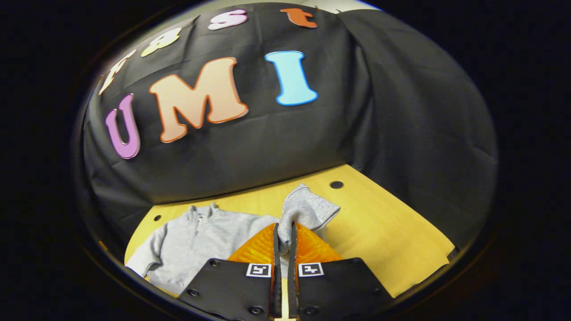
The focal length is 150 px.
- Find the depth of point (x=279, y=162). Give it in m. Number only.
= 0.567
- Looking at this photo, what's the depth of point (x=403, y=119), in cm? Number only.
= 52.6
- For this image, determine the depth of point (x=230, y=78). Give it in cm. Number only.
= 41.8
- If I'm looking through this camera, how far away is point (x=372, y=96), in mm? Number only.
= 630
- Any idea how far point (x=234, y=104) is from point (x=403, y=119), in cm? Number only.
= 81.0
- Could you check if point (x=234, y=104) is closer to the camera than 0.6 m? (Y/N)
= Y
